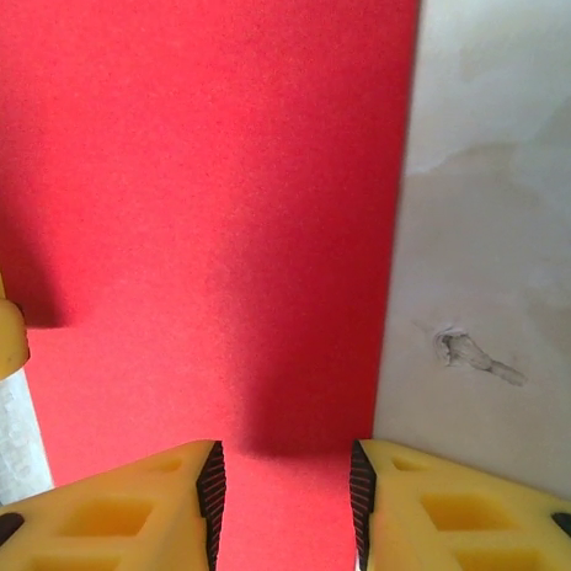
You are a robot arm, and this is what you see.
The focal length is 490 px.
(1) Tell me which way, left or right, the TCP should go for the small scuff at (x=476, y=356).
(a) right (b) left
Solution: (a) right
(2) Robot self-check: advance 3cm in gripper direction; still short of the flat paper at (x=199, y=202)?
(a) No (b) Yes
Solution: (a) No
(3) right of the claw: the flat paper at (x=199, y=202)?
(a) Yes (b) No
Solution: (b) No
